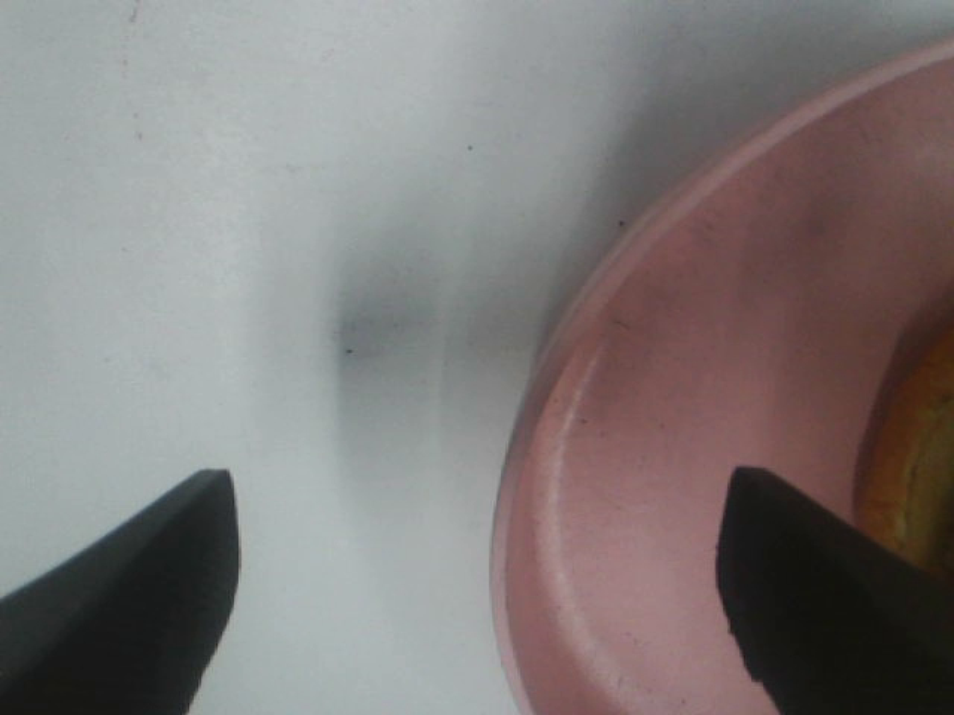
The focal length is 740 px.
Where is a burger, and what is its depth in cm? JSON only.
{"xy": [913, 447], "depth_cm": 15.1}
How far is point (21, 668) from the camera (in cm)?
6.4
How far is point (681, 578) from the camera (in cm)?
18.3
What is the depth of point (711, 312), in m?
0.16
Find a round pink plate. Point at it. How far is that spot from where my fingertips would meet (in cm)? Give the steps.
Where the fingertips would meet: pixel (478, 522), depth ≈ 12.0 cm
Round pink plate: pixel (701, 401), depth ≈ 16.7 cm
Forward = object depth - fingertip depth = 16.7 - 12.0 = 4.7 cm
Right of the fingertips ≈ 5.0 cm
Down from the fingertips ≈ -1.5 cm
Distance = √(forward² + right² + down²) = √(4.7² + 5.0² + (-1.5)²) = 7.0 cm
